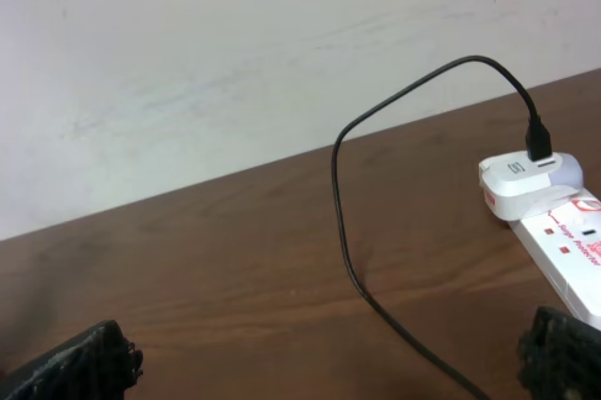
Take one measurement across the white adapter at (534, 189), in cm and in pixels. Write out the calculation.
Physical size ≈ 5.2 cm
Opposite edges: (524, 151), (540, 212)
Apparent size = √((540 - 524)² + (212 - 151)²) = 63 px
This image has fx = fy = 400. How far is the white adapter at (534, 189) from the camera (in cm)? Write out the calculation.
Depth = focal length · physical size / apparent size = 400 · 5.2 / 63 = 33.0 cm
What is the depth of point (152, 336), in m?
0.377
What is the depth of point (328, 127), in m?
0.589
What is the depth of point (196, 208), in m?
0.578
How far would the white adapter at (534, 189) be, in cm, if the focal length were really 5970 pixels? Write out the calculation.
Depth = focal length · physical size / apparent size = 5970 · 5.2 / 63 = 492.8 cm
